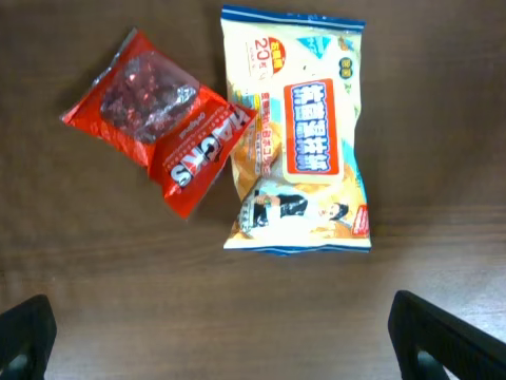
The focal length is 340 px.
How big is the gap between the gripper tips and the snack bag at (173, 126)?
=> 23.9 centimetres
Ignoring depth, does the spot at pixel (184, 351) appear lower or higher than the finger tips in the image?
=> lower
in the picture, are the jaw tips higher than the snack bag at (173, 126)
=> no
